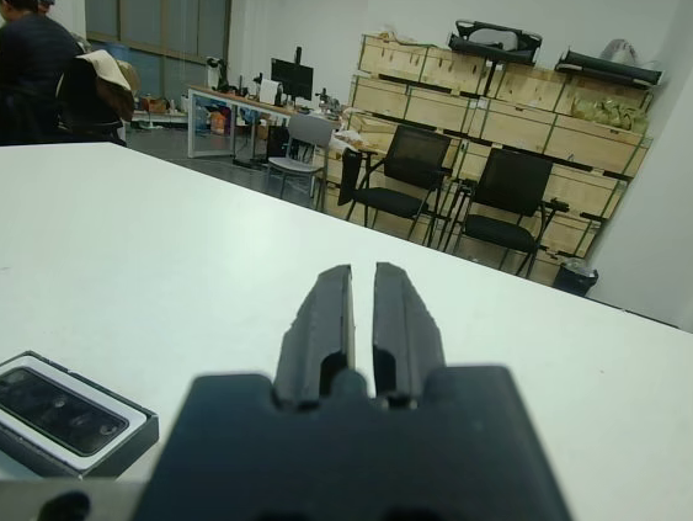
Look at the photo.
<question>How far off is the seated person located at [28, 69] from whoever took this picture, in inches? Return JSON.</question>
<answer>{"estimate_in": 72.5}</answer>
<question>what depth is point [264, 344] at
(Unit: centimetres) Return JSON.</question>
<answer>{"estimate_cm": 33.0}</answer>
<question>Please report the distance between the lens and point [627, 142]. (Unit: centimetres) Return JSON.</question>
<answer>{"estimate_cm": 221.3}</answer>
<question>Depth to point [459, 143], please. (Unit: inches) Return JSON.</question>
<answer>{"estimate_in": 104.0}</answer>
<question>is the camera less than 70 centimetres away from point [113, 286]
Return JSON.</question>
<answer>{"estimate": true}</answer>
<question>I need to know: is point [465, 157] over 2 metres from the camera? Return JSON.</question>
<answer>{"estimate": true}</answer>
